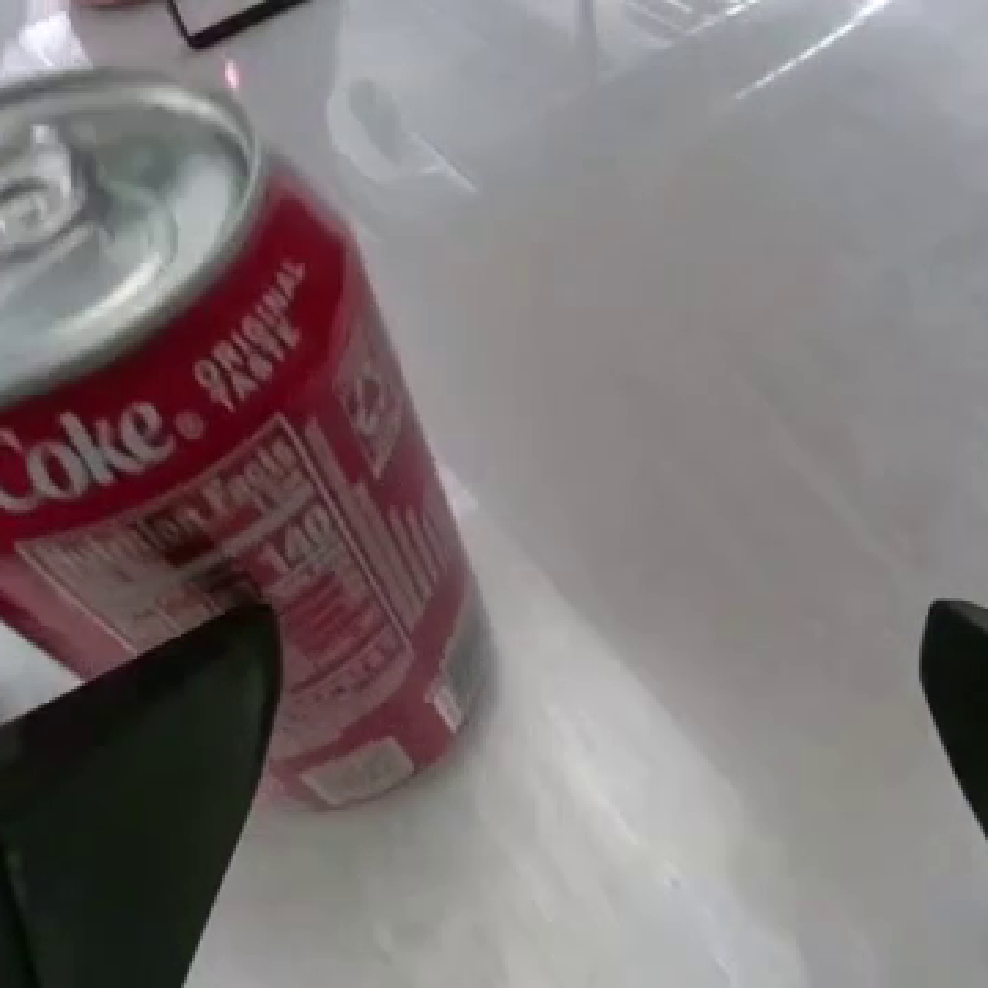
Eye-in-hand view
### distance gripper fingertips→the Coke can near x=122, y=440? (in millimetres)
61 millimetres

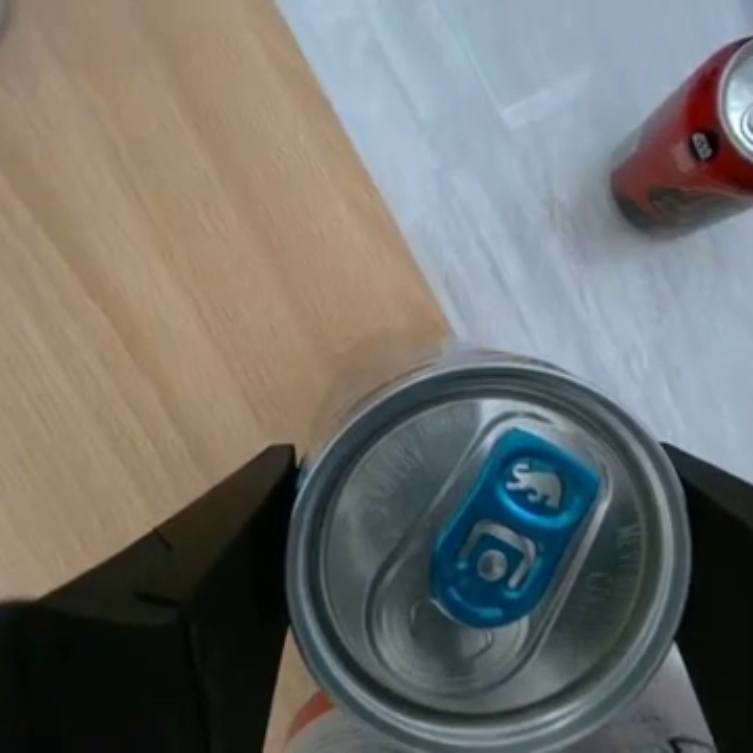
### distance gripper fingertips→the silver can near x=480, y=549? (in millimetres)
26 millimetres

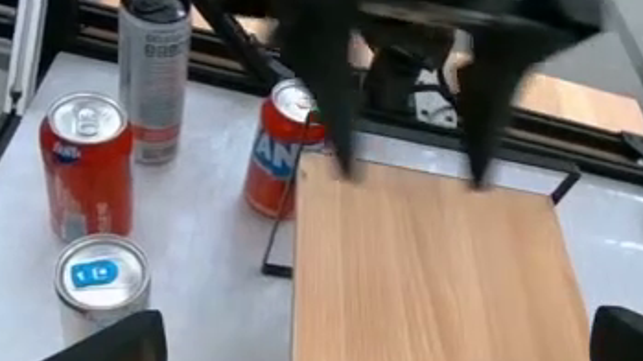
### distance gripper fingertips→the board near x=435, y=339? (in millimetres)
249 millimetres

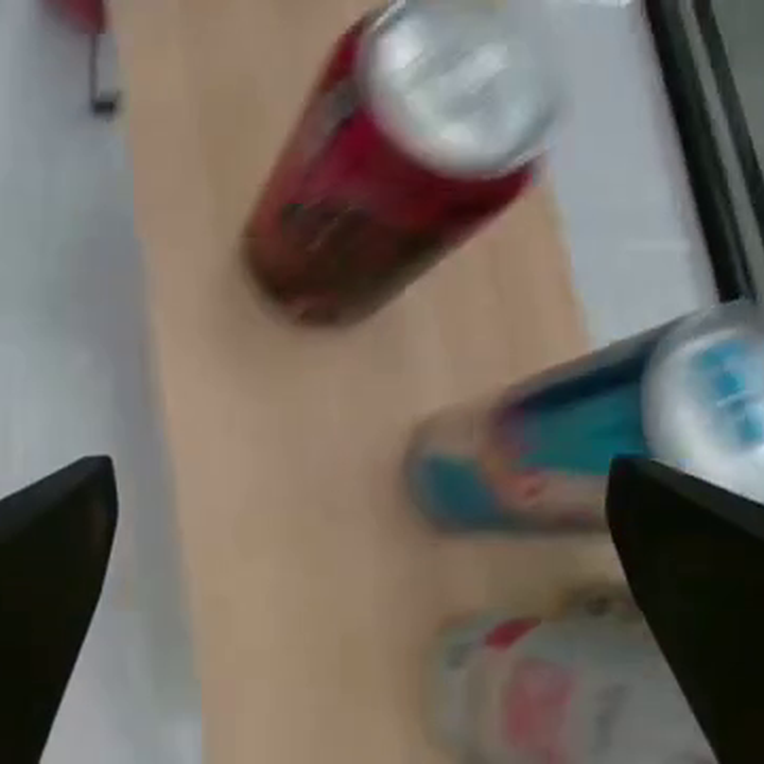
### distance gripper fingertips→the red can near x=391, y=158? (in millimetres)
103 millimetres

